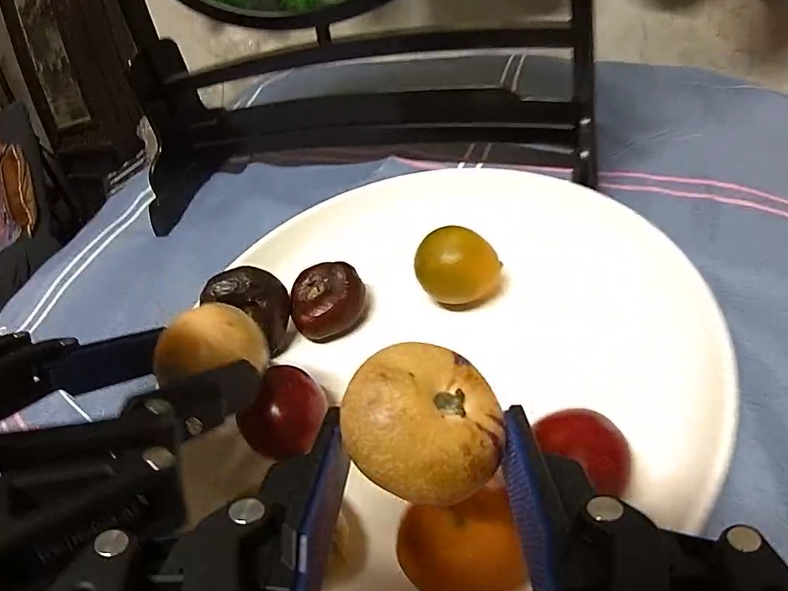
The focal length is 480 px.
The real-world width of the stemmed brownish fruit at [423, 422] is close to 40 millimeters.
For the stemmed brownish fruit at [423, 422] versus the plate at [629, 274], the deeper object is the plate.
A string stretched from the plate at [629, 274] to the stemmed brownish fruit at [423, 422] would measure 153 millimeters.
